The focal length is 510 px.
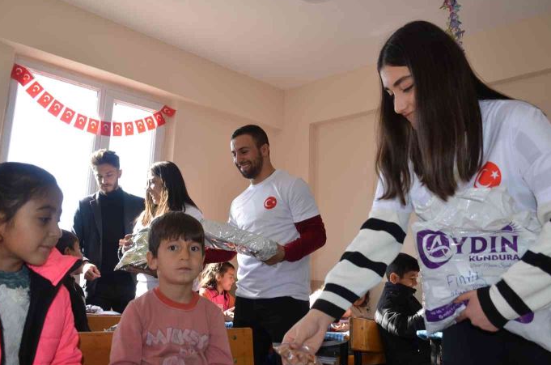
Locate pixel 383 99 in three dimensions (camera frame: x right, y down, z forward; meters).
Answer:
(0.28, -0.22, 1.36)

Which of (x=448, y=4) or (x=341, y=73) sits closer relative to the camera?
(x=448, y=4)

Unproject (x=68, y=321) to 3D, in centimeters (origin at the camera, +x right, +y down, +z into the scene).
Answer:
(-51, 34, 126)

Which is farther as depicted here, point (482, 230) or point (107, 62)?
point (107, 62)

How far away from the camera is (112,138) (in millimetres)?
4962

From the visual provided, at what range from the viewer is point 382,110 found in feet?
4.51

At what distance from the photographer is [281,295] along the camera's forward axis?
2399 millimetres

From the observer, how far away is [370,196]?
17.6ft

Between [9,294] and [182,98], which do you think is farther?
[182,98]

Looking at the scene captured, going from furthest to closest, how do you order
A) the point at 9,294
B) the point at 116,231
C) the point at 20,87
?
1. the point at 20,87
2. the point at 116,231
3. the point at 9,294

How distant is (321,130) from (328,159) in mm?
388

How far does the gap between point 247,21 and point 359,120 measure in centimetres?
165

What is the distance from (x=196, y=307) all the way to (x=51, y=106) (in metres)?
3.50

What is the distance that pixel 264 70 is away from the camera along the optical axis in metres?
5.89

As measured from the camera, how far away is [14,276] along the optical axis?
1.22 m

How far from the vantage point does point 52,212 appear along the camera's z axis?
1263 millimetres

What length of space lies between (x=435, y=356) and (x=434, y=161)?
70.3 inches

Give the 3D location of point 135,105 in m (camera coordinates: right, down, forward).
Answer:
(-1.41, -0.77, 5.16)

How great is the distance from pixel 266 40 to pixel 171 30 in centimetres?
93

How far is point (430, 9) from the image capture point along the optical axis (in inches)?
177

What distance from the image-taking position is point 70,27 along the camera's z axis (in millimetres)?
4522

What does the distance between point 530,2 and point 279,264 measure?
3380 mm

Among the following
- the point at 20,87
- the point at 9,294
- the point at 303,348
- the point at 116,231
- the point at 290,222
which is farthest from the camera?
the point at 20,87
